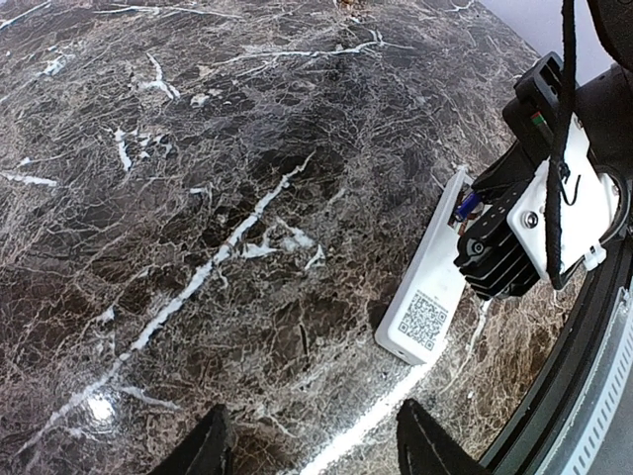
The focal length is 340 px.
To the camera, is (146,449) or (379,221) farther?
(379,221)

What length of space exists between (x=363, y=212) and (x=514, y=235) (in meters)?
0.121

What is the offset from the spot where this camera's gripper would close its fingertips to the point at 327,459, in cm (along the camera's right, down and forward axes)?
(0.9, 6.8, 6.9)

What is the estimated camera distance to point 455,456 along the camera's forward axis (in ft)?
0.195

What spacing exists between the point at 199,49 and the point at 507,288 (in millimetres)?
295

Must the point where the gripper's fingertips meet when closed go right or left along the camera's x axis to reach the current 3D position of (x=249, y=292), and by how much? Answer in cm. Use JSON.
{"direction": "left", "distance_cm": 3.6}

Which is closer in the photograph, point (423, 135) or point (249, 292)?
point (249, 292)

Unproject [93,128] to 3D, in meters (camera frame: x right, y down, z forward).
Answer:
(-0.159, -0.082, 0.208)

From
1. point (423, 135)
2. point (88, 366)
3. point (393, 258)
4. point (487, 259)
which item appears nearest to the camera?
point (487, 259)

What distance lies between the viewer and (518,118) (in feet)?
0.464

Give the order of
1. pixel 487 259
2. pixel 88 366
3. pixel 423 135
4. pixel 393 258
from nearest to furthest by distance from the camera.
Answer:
pixel 487 259 < pixel 88 366 < pixel 393 258 < pixel 423 135

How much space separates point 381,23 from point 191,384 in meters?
0.410

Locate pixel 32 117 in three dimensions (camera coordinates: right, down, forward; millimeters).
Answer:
(-224, -99, 200)

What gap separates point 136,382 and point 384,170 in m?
0.217

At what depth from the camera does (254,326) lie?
0.601ft

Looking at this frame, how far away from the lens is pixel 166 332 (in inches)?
6.71

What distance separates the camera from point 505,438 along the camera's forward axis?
0.184m

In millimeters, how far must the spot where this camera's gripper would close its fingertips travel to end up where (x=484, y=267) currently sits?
85

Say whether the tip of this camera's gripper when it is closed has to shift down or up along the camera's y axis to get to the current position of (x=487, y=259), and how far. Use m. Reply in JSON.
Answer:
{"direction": "up", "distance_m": 0.046}

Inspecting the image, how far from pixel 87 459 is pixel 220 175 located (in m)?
0.193

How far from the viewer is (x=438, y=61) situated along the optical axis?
1.106ft

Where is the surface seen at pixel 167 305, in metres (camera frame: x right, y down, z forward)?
(-0.078, 0.037, 0.176)

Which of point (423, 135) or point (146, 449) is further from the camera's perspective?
point (423, 135)

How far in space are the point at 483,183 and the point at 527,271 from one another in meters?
0.105

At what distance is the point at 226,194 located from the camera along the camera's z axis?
0.693ft

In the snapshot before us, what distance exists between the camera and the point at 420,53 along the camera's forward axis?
335 mm

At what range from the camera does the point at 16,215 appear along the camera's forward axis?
17.0 cm
